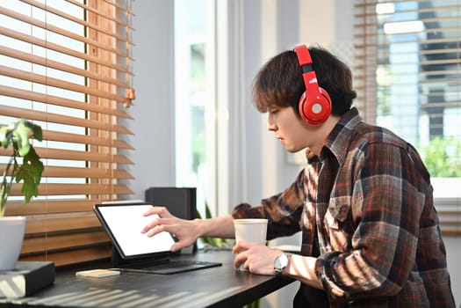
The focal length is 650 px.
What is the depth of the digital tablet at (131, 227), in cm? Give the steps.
Opposite edges: (94, 205), (170, 252)
Actual size ≈ 25.6 cm
Size in pixels = sqrt((170 - 94)^2 + (252 - 205)^2) = 89 px
Depth = focal length * actual size / size in pixels = 650 * 25.6 / 89 = 187.0 cm
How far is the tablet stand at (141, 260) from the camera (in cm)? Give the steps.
Opposite edges: (112, 250), (179, 255)
Actual size ≈ 19.4 cm
Size in pixels = sqrt((179 - 112)^2 + (255 - 250)^2) = 67 px
Depth = focal length * actual size / size in pixels = 650 * 19.4 / 67 = 188.2 cm
